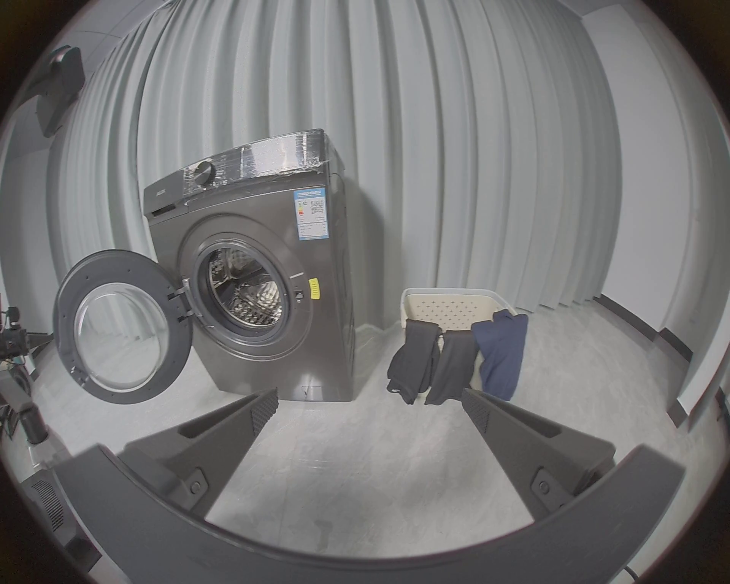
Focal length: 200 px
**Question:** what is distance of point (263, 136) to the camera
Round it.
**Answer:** 73 centimetres

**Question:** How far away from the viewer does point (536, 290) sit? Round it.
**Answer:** 108 centimetres

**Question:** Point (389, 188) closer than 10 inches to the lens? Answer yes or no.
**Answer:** No

